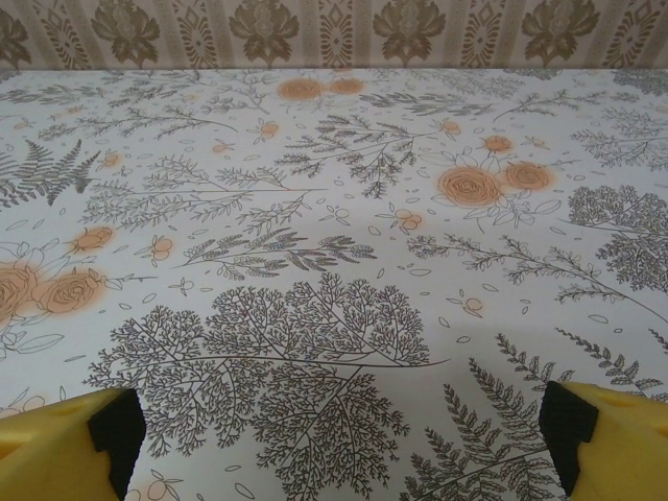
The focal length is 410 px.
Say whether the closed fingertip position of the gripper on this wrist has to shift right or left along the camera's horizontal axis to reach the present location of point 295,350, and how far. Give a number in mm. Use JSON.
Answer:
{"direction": "left", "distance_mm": 20}

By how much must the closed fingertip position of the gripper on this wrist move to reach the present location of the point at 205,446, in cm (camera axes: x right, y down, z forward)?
(-5.4, 4.3, 6.9)

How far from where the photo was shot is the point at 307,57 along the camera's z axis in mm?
421

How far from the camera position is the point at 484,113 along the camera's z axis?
32.5 cm

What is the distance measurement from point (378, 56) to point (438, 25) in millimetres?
64

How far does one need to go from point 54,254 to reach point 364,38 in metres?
0.333

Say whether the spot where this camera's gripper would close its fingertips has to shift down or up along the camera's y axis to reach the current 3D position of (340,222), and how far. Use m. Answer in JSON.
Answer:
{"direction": "up", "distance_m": 0.052}

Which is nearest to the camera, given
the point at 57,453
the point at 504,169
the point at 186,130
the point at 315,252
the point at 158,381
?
the point at 57,453

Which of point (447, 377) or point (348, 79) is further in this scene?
point (348, 79)

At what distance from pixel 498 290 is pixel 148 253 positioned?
194mm

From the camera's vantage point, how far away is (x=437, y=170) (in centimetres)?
27.7

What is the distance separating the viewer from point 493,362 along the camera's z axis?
18.3 centimetres

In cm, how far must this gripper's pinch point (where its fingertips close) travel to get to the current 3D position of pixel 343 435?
8.1

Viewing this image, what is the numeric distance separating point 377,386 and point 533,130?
23.7 cm

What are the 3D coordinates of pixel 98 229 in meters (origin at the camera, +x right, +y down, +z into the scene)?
(-0.146, -0.013, 0.248)

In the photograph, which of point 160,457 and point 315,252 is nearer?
point 160,457

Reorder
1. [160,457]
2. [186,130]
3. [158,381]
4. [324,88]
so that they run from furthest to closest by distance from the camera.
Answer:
[324,88] > [186,130] > [158,381] > [160,457]

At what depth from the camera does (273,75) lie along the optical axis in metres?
0.377

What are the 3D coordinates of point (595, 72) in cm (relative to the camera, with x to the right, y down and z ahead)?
(23.5, -16.1, 36.6)

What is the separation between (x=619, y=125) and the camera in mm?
308

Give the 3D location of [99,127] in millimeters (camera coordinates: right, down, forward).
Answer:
(-192, -99, 327)

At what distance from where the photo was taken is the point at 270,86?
14.37 inches

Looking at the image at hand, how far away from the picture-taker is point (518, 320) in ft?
0.646

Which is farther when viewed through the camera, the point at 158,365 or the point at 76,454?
the point at 158,365

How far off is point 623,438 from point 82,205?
296mm

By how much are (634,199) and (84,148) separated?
1.264 ft

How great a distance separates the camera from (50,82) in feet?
1.259
